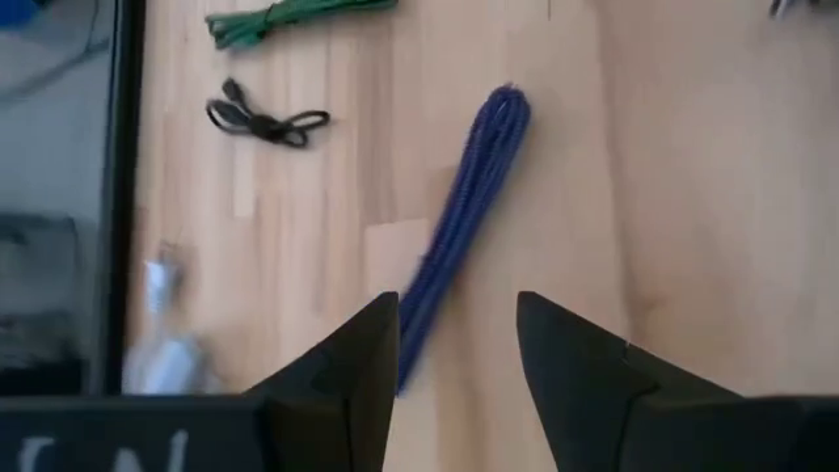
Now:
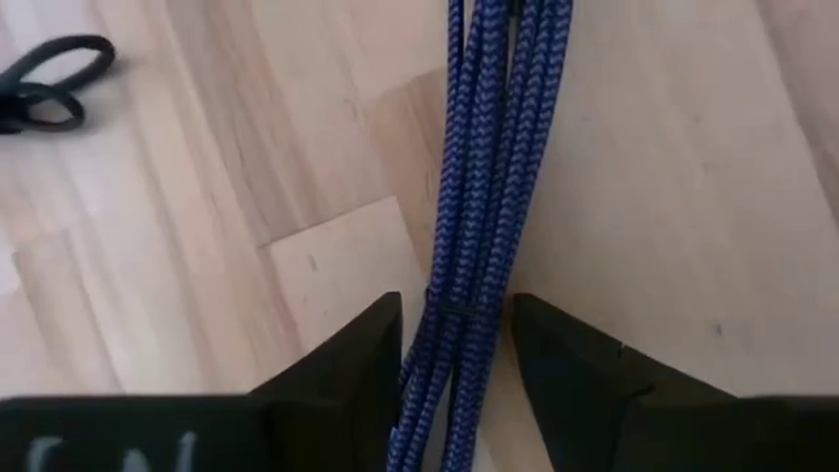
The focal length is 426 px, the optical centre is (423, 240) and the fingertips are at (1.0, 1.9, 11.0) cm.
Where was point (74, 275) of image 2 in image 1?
[276, 216]
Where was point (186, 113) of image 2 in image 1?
[349, 151]
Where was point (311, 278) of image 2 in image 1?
[380, 252]
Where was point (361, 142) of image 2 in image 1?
[423, 186]
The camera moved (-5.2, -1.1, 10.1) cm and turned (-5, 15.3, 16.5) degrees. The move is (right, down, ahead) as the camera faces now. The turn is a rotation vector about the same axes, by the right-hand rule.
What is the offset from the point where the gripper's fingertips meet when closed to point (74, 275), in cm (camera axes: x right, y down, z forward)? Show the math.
Match in image 1: (276, 216)
Lens distortion: too large to triangulate
Estimated depth ≈ 13.5 cm
Right of the camera ≈ -11.2 cm
Down from the camera ≈ 1.2 cm
Offset = (right, down, depth) − fingertips = (-11.2, 1.2, 13.5) − (1.0, 1.9, 11.0) = (-12.2, -0.7, 2.5) cm
If I closed now, would that point be between the fingertips? no
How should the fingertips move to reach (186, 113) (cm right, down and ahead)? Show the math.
Match in image 1: (349, 151)
Lens distortion: small, but the parallax is too slight for a reliable depth
Estimated depth ≈ 11.9 cm
Right of the camera = (x − centre x) × depth / focal length = (186 − 423) × 11.9 / 426 = -6.6 cm
Down from the camera = (y − centre y) × depth / focal length = (113 − 240) × 11.9 / 426 = -3.5 cm
Offset = (right, down, depth) − fingertips = (-6.6, -3.5, 11.9) − (1.0, 1.9, 11.0) = (-7.6, -5.4, 0.9) cm
If I closed now, would that point be between the fingertips? no
